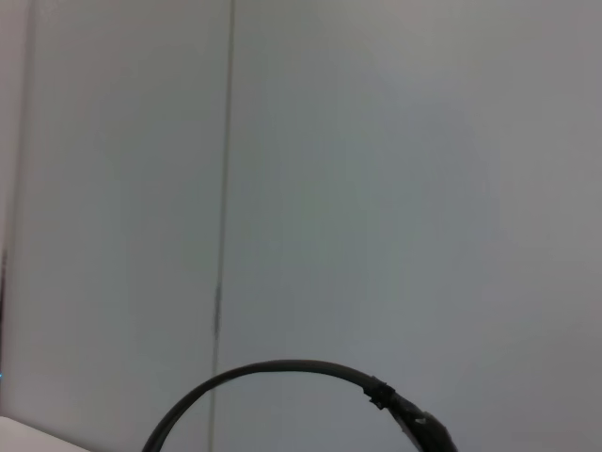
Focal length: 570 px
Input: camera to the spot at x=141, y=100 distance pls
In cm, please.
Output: 65.9 cm.
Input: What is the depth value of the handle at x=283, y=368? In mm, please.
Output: 530 mm.
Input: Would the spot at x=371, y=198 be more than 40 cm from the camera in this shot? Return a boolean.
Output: True
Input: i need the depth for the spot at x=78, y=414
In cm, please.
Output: 68.7 cm.
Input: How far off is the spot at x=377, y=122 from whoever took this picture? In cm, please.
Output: 49.5 cm.
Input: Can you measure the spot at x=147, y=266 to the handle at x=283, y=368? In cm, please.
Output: 21.1 cm.
